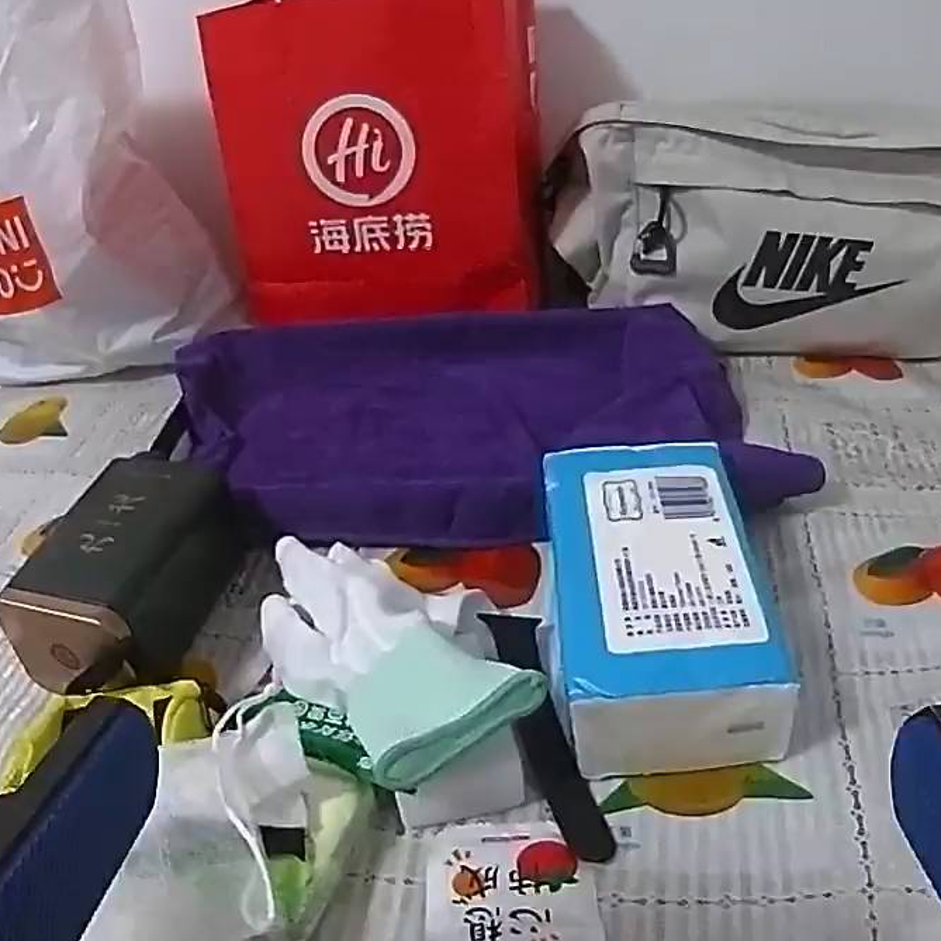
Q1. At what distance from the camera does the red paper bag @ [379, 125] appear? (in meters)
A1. Around 0.575 m.

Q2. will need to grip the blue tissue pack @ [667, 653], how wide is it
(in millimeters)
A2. Around 91 mm.

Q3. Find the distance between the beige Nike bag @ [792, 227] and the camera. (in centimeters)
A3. Around 57.3 cm.

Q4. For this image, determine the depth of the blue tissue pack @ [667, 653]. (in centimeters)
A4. Around 32.0 cm.

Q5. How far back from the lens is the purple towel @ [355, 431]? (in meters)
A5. Around 0.559 m.

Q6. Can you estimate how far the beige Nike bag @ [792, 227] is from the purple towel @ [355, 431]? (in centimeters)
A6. Around 33.1 cm.

